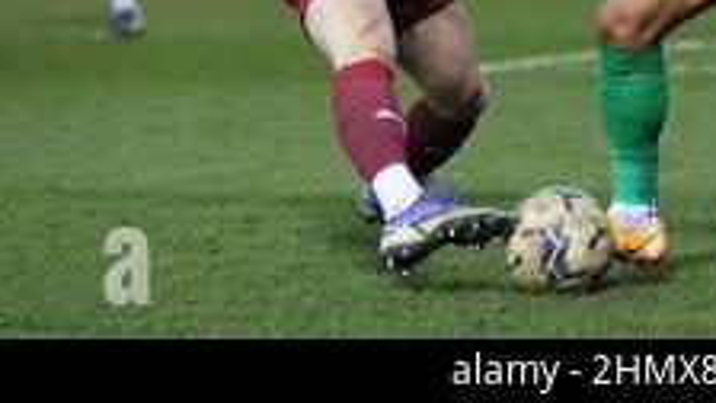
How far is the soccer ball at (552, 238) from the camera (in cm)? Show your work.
Opposite edges: (504, 249), (612, 249)
Real size ≈ 30.7 cm
Size in pixels = 612 − 504 = 108 px
Focal length ≈ 2980 px
Depth = focal length × real size / size in pixels = 2980 × 30.7 / 108 = 847.1 cm
